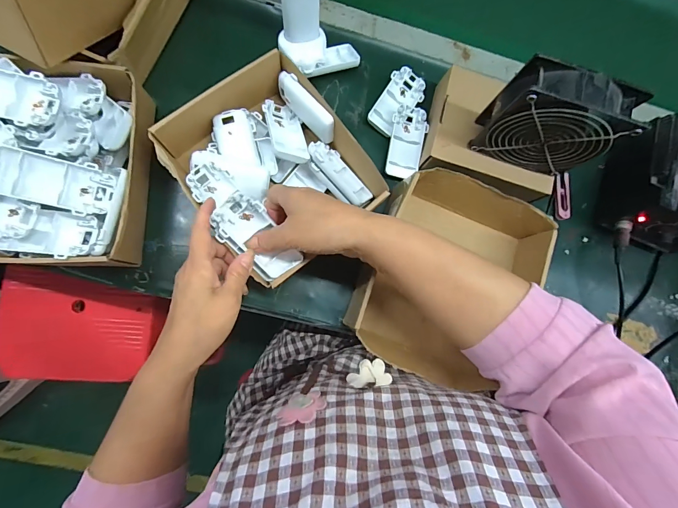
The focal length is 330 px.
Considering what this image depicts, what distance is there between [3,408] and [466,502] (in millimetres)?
1249

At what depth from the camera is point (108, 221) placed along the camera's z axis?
337mm

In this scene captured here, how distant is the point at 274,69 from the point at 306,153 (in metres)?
0.10

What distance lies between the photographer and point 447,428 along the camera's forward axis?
24.5cm

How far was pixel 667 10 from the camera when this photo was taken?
0.59 meters

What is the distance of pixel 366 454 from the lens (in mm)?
238

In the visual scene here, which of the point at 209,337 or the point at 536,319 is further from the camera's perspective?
the point at 209,337

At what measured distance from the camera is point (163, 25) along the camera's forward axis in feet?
1.34

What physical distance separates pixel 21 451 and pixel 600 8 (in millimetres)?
1876

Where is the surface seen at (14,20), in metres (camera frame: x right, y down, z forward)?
(-0.278, -0.200, 0.286)

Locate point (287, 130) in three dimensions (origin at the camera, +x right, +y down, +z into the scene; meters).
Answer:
(-0.063, -0.151, 0.407)

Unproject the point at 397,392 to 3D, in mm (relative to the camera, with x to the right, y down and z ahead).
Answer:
(51, 119, 288)

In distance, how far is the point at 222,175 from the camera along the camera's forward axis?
37.8 cm

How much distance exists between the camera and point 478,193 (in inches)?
16.22

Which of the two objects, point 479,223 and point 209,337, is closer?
point 209,337

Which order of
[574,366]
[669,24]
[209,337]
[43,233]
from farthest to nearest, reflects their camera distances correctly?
1. [669,24]
2. [43,233]
3. [209,337]
4. [574,366]

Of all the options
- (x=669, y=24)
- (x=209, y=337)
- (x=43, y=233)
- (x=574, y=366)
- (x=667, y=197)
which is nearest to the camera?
(x=574, y=366)

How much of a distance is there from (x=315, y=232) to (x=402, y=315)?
7.14 inches

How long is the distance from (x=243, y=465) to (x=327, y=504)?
6.6 cm

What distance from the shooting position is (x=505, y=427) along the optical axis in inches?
9.92

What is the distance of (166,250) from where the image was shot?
0.42m

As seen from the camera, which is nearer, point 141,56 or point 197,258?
point 197,258

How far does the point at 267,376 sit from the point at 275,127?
0.34 meters
